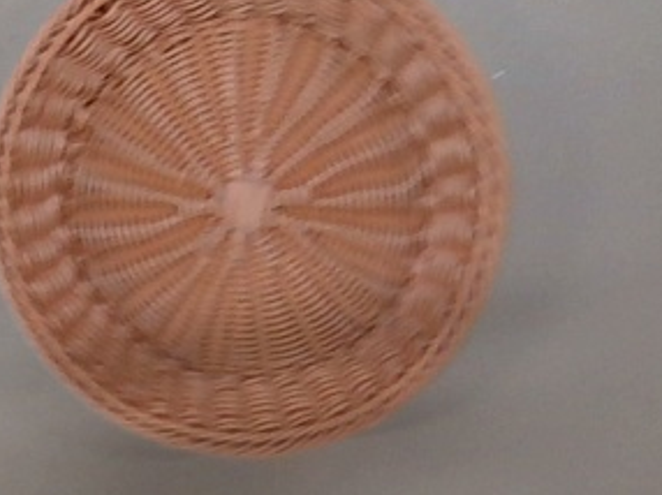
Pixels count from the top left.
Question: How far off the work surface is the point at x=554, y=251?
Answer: 0.000 m

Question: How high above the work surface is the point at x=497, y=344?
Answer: 0.000 m

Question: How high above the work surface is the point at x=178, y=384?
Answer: 0.025 m

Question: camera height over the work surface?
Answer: 0.559 m

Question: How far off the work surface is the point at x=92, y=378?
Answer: 0.056 m

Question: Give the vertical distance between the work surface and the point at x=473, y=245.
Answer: 0.051 m

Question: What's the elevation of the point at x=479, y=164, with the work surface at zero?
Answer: 0.052 m

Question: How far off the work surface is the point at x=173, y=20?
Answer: 0.019 m

